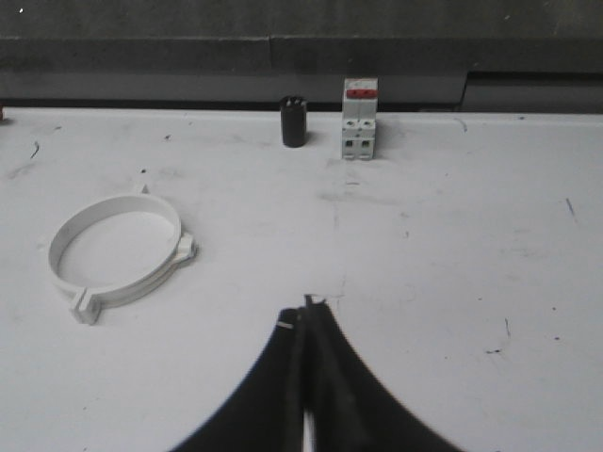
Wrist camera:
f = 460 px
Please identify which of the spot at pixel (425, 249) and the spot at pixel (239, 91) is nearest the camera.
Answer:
the spot at pixel (425, 249)
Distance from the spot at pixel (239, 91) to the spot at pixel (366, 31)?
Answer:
17.4cm
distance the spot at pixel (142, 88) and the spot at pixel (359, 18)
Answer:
28.7cm
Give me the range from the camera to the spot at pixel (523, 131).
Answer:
54.7cm
